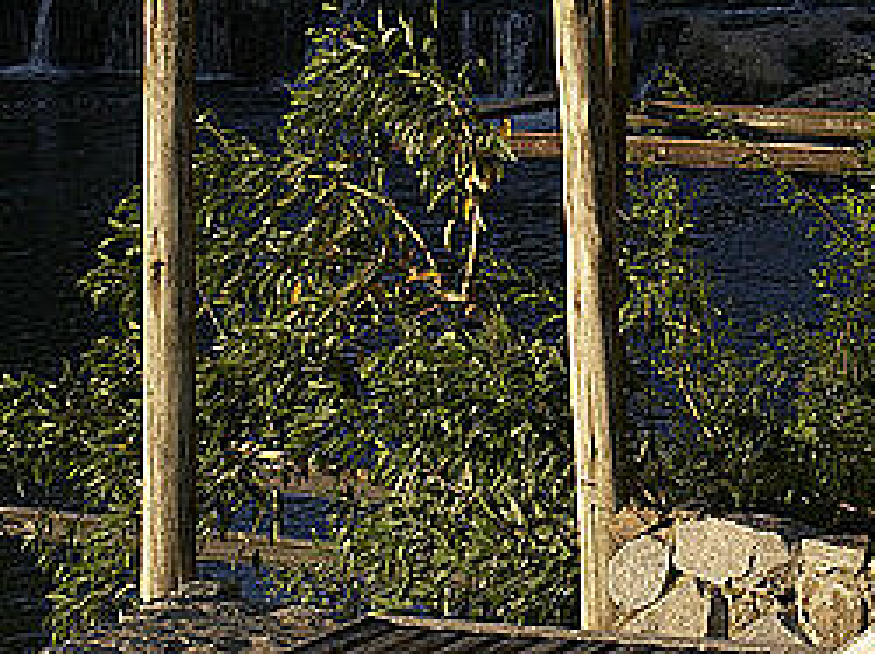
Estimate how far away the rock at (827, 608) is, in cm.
1628.0
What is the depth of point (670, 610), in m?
16.605
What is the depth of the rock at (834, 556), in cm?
1642.3
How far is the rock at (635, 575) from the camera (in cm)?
1681.3
